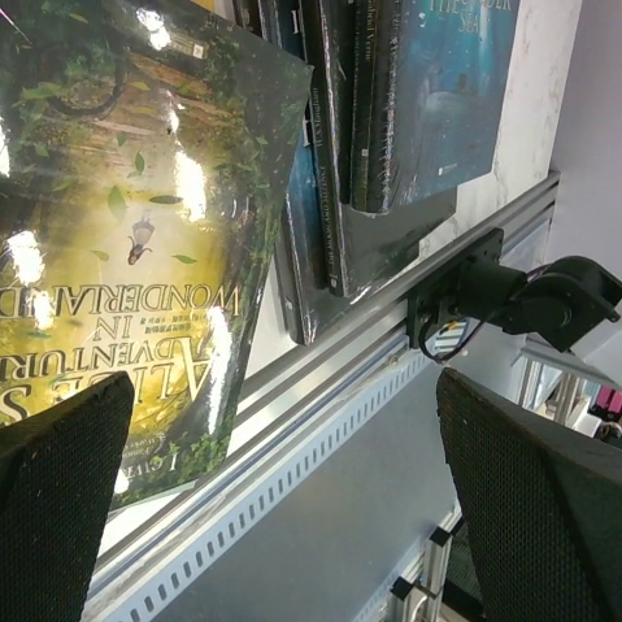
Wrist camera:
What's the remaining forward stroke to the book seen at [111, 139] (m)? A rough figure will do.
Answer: 0.08 metres.
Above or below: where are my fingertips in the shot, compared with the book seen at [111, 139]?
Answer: In the shot, the fingertips are below the book seen at [111, 139].
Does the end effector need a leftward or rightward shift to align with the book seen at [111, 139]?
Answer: Left, I think.
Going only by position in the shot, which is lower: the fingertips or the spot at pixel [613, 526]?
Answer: The spot at pixel [613, 526] is lower in the shot.
